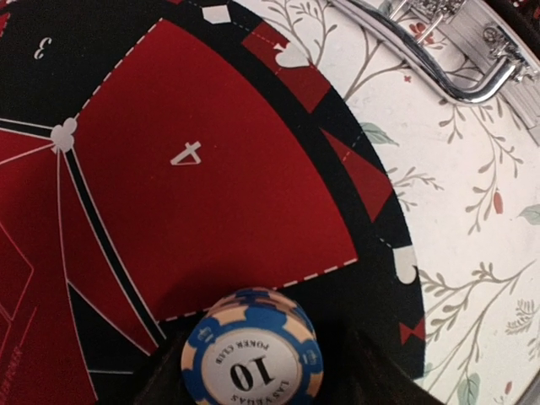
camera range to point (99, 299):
9.6 cm
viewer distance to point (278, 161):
10.3 cm
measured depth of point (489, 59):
10.0 cm
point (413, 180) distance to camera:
10.6 cm
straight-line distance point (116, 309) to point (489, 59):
20.0 cm
